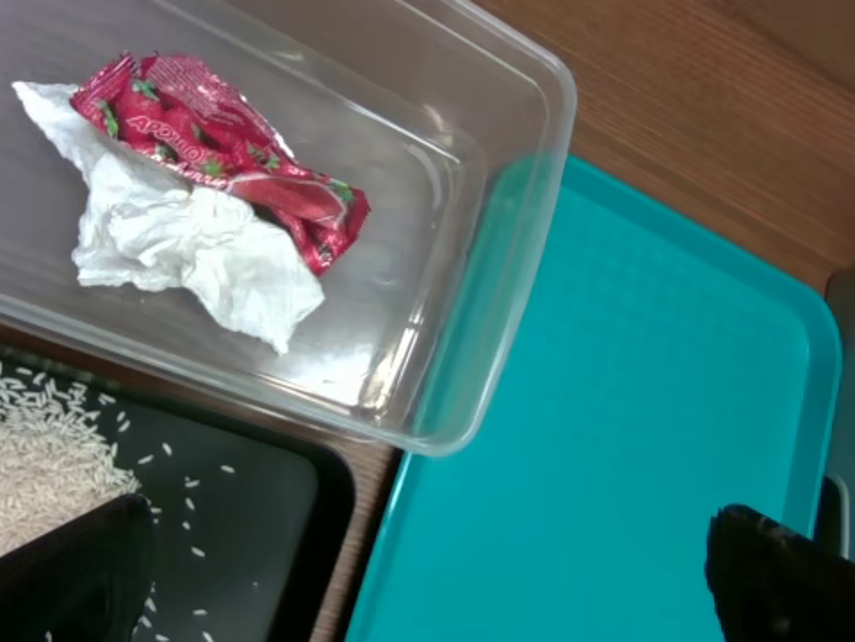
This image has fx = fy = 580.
- sideways alignment to the red wrapper (m): left 0.097
- axial distance tip to the red wrapper (m): 0.200
- vertical end effector jog to the red wrapper in wrist frame (m): up 0.026
